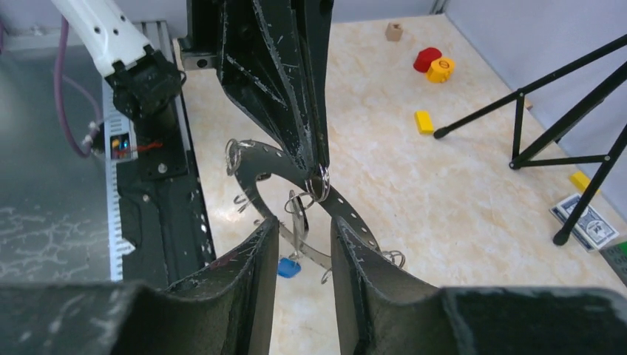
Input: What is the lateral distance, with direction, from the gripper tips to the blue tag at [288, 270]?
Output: Left: 3.1 cm.
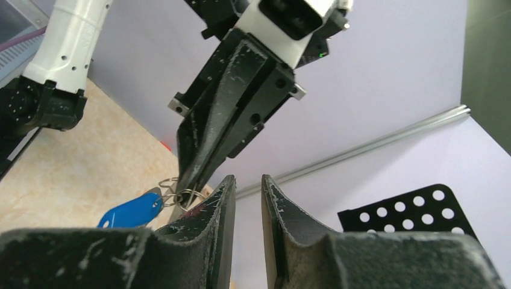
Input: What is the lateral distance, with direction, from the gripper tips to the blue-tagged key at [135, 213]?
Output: Left: 7.6 cm.
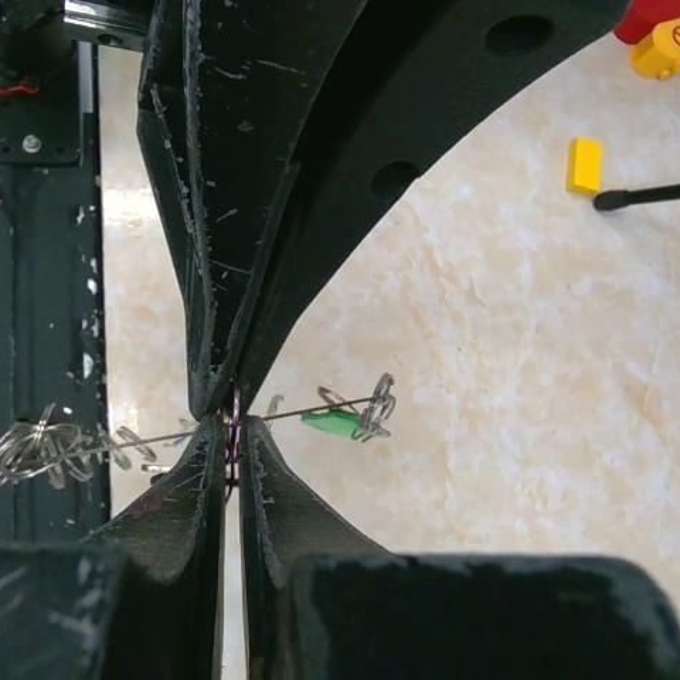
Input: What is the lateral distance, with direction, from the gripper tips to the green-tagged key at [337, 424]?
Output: Right: 7.0 cm.
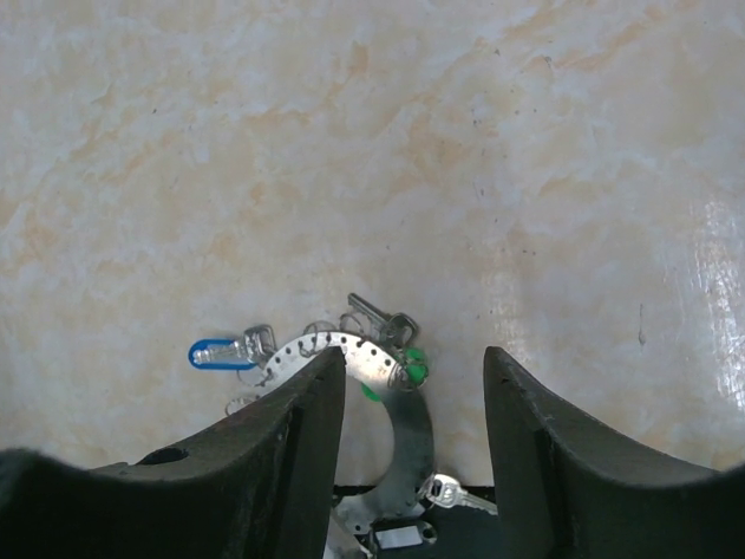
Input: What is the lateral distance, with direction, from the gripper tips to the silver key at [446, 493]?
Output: Right: 1.6 cm.
